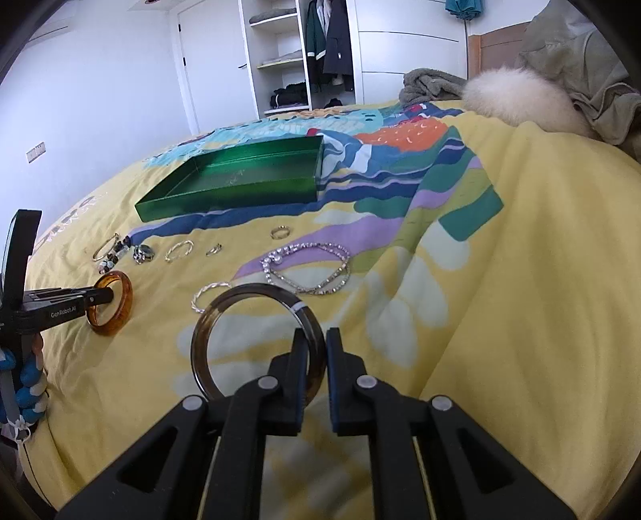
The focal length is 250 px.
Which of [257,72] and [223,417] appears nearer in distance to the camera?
[223,417]

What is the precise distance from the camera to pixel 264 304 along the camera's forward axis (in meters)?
0.181

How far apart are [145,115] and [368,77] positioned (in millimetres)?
1986

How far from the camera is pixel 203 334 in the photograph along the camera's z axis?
0.400 ft

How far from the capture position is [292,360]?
8.9 cm

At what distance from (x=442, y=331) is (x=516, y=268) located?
0.058 m

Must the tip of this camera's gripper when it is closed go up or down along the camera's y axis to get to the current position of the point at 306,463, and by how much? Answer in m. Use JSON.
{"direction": "down", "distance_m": 0.059}

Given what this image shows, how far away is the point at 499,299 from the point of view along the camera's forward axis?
0.096m

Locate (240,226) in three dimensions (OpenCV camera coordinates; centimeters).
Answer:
(-9.1, -5.2, 28.1)

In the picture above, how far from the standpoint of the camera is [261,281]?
20.1cm

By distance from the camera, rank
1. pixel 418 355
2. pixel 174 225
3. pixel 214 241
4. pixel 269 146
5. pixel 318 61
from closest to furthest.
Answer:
pixel 418 355 < pixel 214 241 < pixel 174 225 < pixel 269 146 < pixel 318 61

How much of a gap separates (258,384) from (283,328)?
0.090 metres

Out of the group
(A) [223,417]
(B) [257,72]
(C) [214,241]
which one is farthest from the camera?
(B) [257,72]

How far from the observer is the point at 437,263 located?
0.160 metres

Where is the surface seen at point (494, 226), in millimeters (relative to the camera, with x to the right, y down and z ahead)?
(119, -29, 132)

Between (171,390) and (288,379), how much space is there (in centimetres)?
11.7

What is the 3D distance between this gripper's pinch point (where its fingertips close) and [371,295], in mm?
56

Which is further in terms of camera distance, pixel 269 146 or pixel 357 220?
pixel 269 146

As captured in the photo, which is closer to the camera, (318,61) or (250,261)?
(250,261)

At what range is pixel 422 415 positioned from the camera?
0.203 feet

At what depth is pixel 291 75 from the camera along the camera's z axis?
63.77 inches

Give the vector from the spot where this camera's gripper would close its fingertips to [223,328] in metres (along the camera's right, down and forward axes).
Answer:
(-0.070, 0.007, 0.039)

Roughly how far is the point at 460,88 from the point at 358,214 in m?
0.732

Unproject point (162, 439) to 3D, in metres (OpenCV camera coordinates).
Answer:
(-0.043, 0.047, 0.046)

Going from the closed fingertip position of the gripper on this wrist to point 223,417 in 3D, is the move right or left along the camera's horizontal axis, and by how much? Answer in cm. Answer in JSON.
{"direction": "left", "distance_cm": 3.0}

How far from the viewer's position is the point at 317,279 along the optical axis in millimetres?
193

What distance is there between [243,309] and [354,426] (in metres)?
0.136
